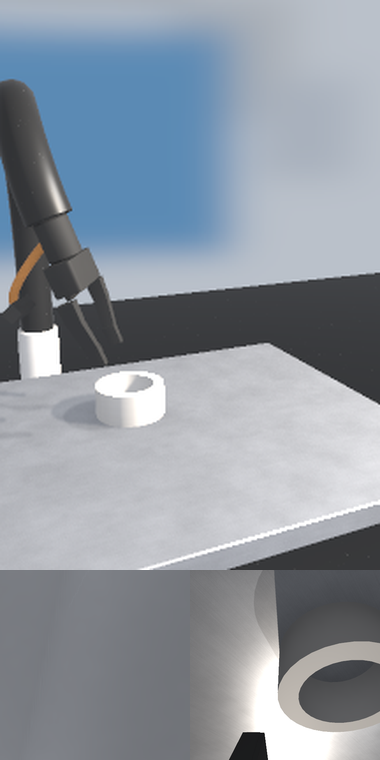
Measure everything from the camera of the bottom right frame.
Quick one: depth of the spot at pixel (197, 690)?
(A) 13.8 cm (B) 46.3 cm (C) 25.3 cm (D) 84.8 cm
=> C
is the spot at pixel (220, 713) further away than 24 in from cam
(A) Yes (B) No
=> B
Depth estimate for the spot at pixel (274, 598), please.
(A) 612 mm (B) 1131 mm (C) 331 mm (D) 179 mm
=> D
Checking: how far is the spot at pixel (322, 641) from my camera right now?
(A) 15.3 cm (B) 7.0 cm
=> A
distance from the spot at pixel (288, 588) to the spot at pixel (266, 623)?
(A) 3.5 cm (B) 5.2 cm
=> A
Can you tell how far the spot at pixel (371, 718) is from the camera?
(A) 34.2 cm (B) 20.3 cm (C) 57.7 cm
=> B
